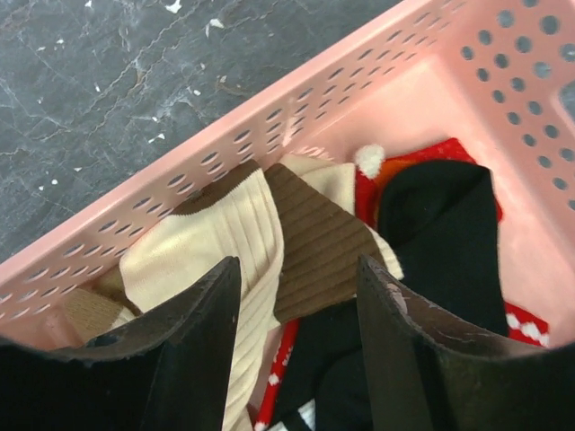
Question for the scene: gripper goes 270 mm ahead in its facing direction — is the pink basket at (456, 66) still beyond it? No
Estimate how far the pink basket at (456, 66) sits to the left or right of the gripper tips. 91 mm right, more or less.
